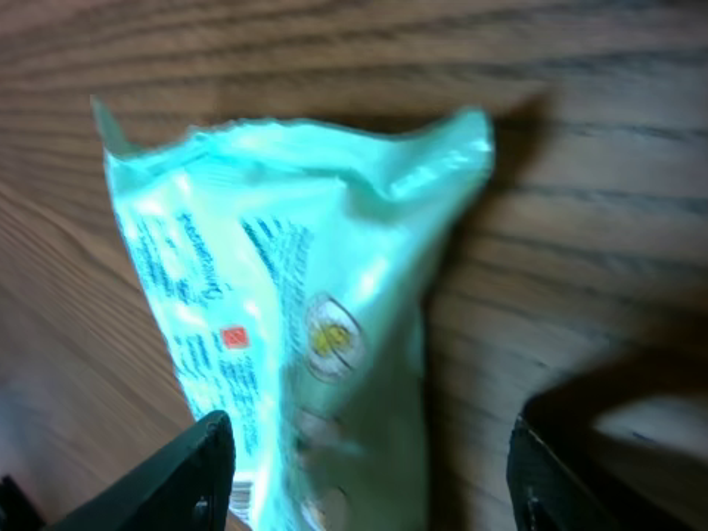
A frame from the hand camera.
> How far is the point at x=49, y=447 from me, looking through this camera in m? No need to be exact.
0.35
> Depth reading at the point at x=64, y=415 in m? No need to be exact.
0.30
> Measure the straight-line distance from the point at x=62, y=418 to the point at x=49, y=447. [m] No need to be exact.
0.07
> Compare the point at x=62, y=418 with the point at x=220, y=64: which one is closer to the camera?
point at x=220, y=64
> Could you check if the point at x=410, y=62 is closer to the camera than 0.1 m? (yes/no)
yes
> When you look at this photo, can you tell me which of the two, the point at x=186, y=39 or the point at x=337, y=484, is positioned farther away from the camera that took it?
point at x=186, y=39
